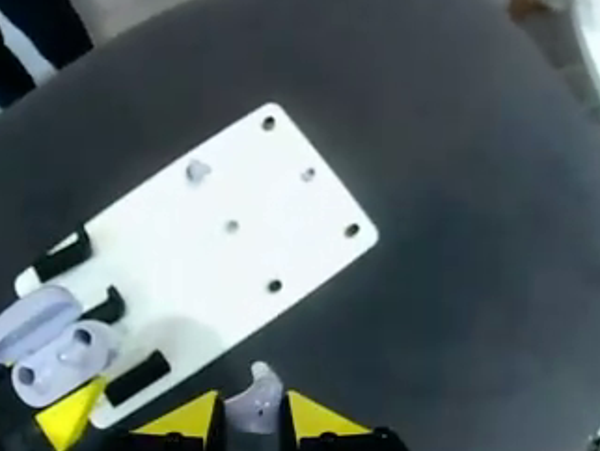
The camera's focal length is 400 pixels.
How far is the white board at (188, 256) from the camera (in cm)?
34.5
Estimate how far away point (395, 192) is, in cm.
34.2
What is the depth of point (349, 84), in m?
0.359
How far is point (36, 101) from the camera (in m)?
0.350
